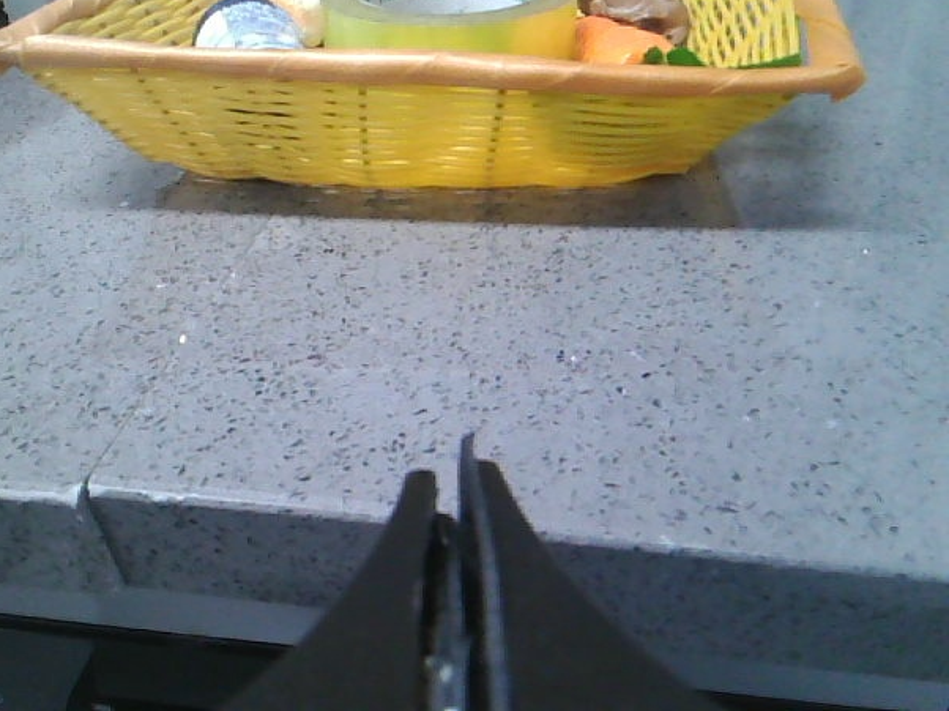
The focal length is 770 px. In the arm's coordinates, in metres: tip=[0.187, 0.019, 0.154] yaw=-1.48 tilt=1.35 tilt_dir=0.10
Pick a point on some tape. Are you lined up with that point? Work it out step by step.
Tape: pixel (498, 21)
Spot straight below the gripper: (472, 707)
Gap right in the image ≈ 0.020 m
Gap up in the image ≈ 0.231 m
Image right, in the arm's axes = (cos(yaw), sin(yaw)) = (cos(-1.48), sin(-1.48)) = (0.091, -0.996)
Image up, in the arm's axes = (-sin(yaw), cos(yaw)) = (0.996, 0.091)
Move = gap right × image right + gap up × image up = 0.020 × (0.091, -0.996) + 0.231 × (0.996, 0.091) = (0.232, 0.001) m
Target = tip + move = (0.187, 0.019) + (0.232, 0.001) = (0.419, 0.020) m
Length of the move = √(0.232² + 0.001²) = 0.232 m
Lined up (within 0.02 m)? 0.232 ≥ 0.02, so no
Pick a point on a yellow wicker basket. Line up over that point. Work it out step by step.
Yellow wicker basket: pixel (309, 115)
Spot straight below the gripper: (472, 707)
Gap right in the image ≈ -0.049 m
Gap up in the image ≈ 0.183 m
Image right, in the arm's axes = (cos(yaw), sin(yaw)) = (cos(-1.48), sin(-1.48)) = (0.091, -0.996)
Image up, in the arm's axes = (-sin(yaw), cos(yaw)) = (0.996, 0.091)
Move = gap right × image right + gap up × image up = -0.049 × (0.091, -0.996) + 0.183 × (0.996, 0.091) = (0.178, 0.065) m
Target = tip + move = (0.187, 0.019) + (0.178, 0.065) = (0.365, 0.084) m
Length of the move = √(0.178² + 0.065²) = 0.189 m
Lined up before moving (within 0.02 m)? 0.189 ≥ 0.02, so no
